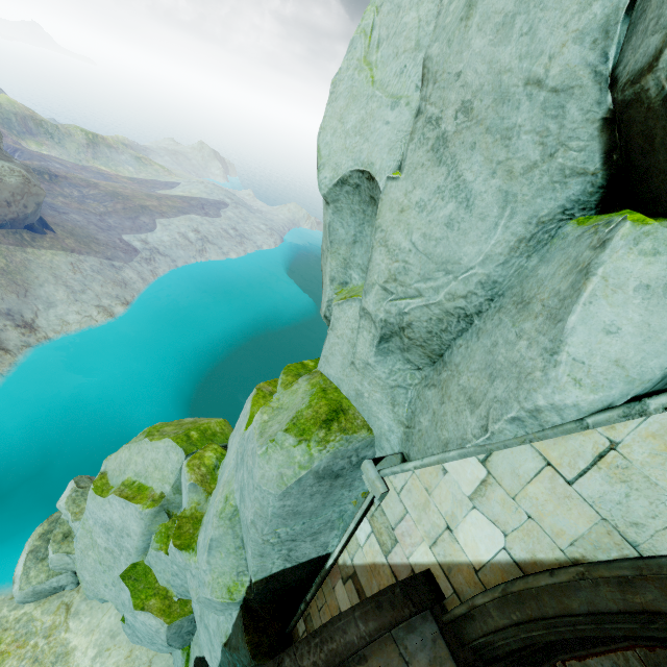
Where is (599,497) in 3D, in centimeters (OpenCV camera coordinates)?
(168, 104, 210)

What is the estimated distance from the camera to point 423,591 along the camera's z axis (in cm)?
313

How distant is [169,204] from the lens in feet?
151

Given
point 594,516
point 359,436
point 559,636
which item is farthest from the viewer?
point 359,436

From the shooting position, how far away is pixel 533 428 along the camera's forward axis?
7.95ft

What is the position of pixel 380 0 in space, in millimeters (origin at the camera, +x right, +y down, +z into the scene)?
(620, -4353, 4359)

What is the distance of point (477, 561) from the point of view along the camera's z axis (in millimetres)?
2859

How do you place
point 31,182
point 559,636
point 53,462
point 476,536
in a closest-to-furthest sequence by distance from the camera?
1. point 559,636
2. point 476,536
3. point 53,462
4. point 31,182

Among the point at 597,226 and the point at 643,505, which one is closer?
the point at 643,505

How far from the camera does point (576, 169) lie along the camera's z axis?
226cm

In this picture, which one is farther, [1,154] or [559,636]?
[1,154]

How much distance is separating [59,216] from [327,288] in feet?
125

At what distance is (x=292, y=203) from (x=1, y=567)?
67088mm

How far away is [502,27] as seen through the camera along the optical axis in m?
2.34

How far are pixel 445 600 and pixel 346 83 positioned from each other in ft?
20.3

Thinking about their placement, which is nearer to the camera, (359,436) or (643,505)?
(643,505)

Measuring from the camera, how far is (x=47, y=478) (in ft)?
65.1

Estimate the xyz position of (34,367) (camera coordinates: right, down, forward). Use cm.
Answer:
(-1993, 226, 2227)

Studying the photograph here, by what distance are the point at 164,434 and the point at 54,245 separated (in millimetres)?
26693

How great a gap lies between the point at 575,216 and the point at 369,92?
3076 millimetres

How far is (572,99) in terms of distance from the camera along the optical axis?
2.13 metres

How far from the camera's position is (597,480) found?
83.3 inches

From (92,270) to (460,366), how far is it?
3475 centimetres
